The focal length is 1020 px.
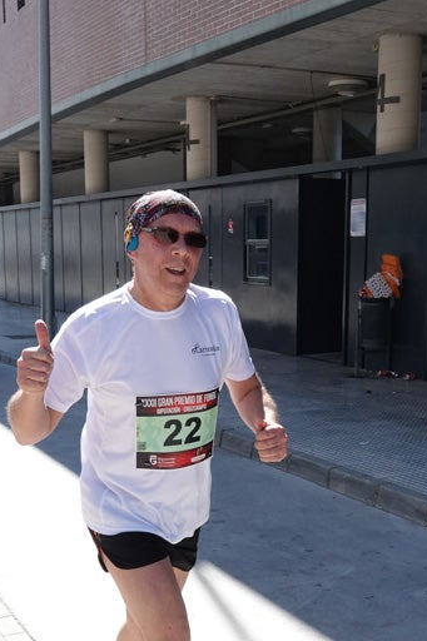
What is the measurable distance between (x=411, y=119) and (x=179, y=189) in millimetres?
5717

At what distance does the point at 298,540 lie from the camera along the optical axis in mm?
6585

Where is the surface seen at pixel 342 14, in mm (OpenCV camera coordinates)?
(1482, -3461, 12084)

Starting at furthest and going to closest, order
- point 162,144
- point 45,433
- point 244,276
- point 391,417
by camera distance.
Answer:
point 162,144
point 244,276
point 391,417
point 45,433

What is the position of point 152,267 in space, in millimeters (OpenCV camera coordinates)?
(-190, -162, 3225)

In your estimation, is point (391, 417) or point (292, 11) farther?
point (292, 11)

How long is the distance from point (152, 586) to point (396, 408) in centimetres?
797

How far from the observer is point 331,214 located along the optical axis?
15.3 meters

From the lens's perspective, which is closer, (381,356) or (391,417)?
(391,417)

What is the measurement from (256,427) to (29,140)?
24.7m

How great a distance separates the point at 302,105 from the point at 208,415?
57.6ft

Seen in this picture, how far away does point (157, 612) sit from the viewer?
3.09 m

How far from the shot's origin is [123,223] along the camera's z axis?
2105 cm

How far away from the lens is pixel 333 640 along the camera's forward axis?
15.8 feet

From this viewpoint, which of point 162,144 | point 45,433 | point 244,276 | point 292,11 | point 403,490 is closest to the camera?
point 45,433

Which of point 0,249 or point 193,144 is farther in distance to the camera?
point 0,249

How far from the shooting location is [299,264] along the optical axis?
15.1 metres

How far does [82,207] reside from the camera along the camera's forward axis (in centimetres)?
2347

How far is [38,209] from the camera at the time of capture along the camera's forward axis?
2713cm

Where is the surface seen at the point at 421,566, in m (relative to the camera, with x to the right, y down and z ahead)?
(1.25, 1.47, 5.94)

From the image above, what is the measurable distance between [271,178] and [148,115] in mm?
6820

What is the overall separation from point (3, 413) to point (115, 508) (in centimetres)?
902

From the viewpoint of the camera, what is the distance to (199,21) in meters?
14.9
